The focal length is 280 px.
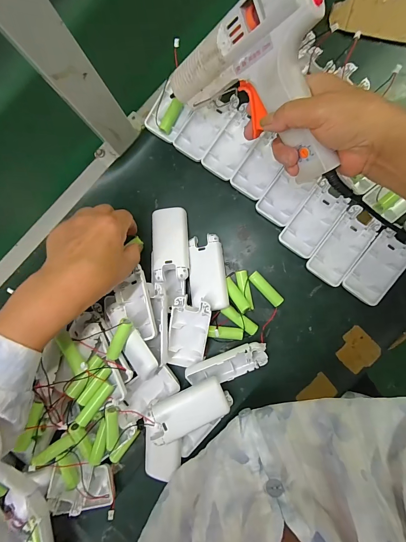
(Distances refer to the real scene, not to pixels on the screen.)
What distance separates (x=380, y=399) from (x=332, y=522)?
99 millimetres

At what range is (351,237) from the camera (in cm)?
34.5

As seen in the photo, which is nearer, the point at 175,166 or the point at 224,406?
the point at 224,406

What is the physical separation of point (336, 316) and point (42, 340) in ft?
1.043

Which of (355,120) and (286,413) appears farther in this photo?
(286,413)

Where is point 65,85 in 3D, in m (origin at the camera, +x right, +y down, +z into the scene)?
(-0.123, -0.166, 0.252)

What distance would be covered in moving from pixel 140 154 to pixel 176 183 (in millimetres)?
64

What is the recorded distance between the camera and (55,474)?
339 mm

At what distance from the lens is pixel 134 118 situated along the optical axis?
382 millimetres

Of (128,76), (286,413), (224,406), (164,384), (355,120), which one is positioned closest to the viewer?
(355,120)

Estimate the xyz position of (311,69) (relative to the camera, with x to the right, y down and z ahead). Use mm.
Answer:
(135, -250, 351)

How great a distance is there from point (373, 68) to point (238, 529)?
487mm

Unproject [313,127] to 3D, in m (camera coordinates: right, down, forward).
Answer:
(0.093, -0.121, 0.237)

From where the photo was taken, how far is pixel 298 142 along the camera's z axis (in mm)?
272

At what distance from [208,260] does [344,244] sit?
16.8 centimetres

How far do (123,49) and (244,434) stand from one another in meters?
0.513

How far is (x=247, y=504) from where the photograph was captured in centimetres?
21.5

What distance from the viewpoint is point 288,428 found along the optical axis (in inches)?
9.92

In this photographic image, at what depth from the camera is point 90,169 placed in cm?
39.2

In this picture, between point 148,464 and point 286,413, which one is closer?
point 286,413

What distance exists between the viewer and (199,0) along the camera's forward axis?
0.410 meters

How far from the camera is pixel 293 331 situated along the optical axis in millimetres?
348

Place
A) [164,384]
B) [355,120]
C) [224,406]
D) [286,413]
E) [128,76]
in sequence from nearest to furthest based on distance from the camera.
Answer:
[355,120] < [286,413] < [224,406] < [164,384] < [128,76]
